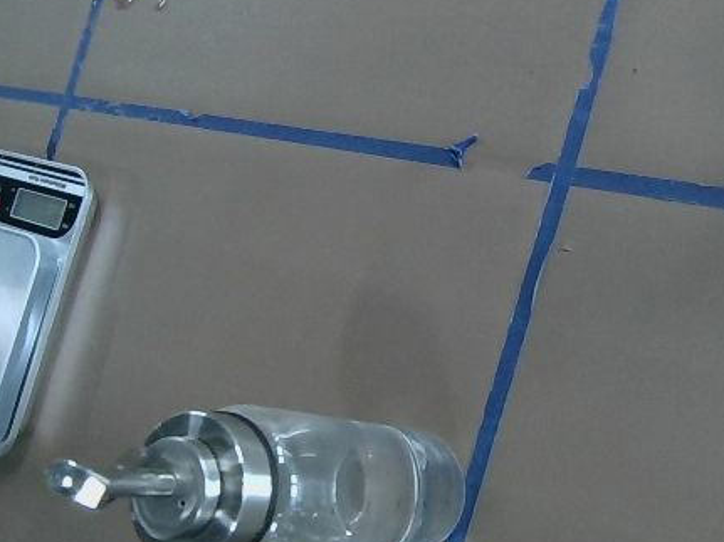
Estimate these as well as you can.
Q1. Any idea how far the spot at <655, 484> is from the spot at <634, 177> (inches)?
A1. About 5.7 inches.

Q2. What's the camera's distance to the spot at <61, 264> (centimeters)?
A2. About 53.5 centimeters.

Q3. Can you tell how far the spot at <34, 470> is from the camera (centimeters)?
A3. About 53.6 centimeters.

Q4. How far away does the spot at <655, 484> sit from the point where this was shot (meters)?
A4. About 0.335 meters.

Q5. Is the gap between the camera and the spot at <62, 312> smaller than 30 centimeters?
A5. Nope.

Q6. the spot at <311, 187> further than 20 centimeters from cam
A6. Yep.

